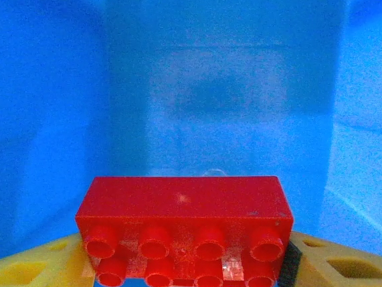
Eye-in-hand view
How far away from the viewer does the red brick at (184,214) sit? A rough figure will do.

0.07 m.

Quick sanity check: pixel (374,89) more than 0.062 m out from the camera?

Yes.

I want to know how far pixel (375,45) is from the red brick at (184,214). A rough figure will do.

0.11 m.

Now determine: pixel (375,45) or pixel (270,204), which is farther from the camera?

Pixel (375,45).

Compare pixel (379,60) with pixel (223,167): which one is closer to the camera?

Pixel (379,60).

Give me the depth of pixel (104,133). A rough figure will do.

0.15 m.

